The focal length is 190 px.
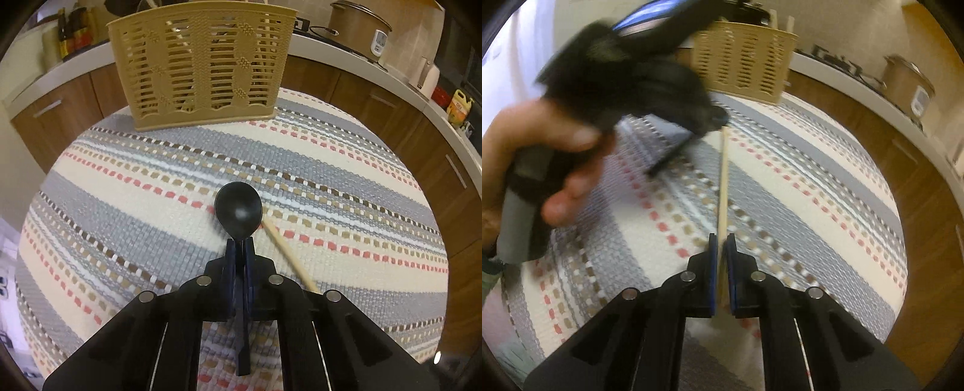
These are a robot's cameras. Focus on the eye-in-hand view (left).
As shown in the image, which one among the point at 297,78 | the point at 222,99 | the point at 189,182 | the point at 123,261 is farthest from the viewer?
the point at 297,78

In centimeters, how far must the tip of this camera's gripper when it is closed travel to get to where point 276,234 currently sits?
2.9

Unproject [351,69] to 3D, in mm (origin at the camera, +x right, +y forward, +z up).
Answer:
(275, 312, 321)

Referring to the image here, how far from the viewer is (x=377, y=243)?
13.8 cm

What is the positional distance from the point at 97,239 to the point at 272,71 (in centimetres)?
23.9

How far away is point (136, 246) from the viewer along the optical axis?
12.4cm

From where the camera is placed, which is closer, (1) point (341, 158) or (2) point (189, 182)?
(2) point (189, 182)

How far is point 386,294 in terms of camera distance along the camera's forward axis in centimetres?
11.2

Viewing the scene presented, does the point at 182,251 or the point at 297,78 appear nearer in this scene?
the point at 182,251

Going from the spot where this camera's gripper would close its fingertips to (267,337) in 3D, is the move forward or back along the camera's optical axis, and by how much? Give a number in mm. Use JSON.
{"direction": "back", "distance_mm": 34}

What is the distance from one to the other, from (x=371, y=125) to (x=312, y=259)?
61.5 cm

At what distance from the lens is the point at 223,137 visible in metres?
0.194

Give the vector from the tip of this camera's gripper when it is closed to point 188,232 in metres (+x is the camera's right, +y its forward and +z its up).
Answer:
(-0.039, 0.004, 0.010)

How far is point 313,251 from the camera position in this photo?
132 mm

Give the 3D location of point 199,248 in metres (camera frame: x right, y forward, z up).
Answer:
(-0.030, 0.129, -0.036)

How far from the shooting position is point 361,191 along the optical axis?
169 mm

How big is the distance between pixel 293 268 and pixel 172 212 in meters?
0.102

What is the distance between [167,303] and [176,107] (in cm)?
19.3

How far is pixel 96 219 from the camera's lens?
132 mm

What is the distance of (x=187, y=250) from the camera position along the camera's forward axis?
127 millimetres

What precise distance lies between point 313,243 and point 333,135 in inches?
6.36

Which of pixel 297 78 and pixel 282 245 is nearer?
pixel 282 245

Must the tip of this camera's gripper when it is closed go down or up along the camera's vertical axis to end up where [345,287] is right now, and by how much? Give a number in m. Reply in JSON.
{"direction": "down", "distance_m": 0.035}

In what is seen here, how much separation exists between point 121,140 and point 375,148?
13.97 inches

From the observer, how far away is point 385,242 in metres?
0.138

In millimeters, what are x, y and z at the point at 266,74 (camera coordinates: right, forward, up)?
(28, 166, 135)

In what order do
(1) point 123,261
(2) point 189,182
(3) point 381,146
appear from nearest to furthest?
1. (1) point 123,261
2. (2) point 189,182
3. (3) point 381,146
